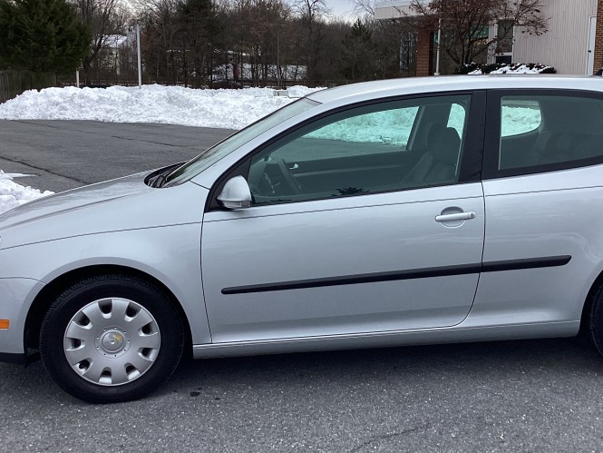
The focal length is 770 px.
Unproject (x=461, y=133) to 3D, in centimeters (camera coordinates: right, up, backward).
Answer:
(86, 50, -405)

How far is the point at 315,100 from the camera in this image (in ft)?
14.2

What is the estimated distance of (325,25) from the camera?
5465 cm

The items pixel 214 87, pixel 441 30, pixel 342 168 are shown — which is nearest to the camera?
pixel 342 168

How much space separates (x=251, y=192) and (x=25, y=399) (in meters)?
1.61

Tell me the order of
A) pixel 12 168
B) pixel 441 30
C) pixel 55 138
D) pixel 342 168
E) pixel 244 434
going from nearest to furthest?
pixel 244 434
pixel 342 168
pixel 12 168
pixel 55 138
pixel 441 30

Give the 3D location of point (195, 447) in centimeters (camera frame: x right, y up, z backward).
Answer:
(-48, -100, -352)

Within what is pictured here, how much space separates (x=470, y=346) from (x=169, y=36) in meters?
49.7

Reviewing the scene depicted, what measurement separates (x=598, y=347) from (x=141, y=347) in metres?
2.42

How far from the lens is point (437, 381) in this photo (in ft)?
13.6

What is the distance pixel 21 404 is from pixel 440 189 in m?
2.42

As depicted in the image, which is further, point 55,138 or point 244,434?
point 55,138

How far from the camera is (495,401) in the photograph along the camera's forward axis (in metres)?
3.87

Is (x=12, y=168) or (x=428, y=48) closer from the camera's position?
(x=12, y=168)

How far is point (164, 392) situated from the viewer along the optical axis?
410 centimetres

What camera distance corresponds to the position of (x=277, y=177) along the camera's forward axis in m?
4.03

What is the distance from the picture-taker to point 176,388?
4.15 meters

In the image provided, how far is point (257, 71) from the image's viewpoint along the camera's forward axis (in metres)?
50.7

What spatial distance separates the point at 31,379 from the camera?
172 inches

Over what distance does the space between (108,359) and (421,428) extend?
1586 mm

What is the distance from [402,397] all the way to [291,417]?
60 centimetres

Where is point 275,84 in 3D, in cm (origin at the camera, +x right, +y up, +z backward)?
(-163, 890, -4834)

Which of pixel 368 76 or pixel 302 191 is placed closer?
pixel 302 191
